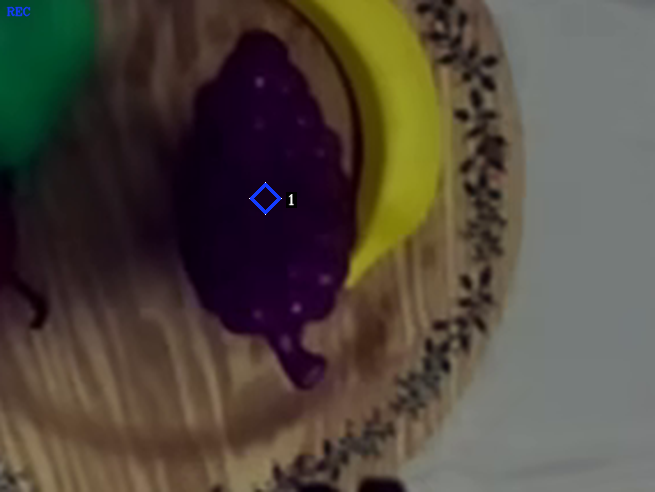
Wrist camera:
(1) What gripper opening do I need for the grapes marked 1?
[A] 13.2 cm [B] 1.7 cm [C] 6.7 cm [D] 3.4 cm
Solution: [C]
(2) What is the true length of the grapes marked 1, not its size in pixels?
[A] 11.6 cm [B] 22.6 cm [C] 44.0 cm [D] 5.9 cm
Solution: [A]
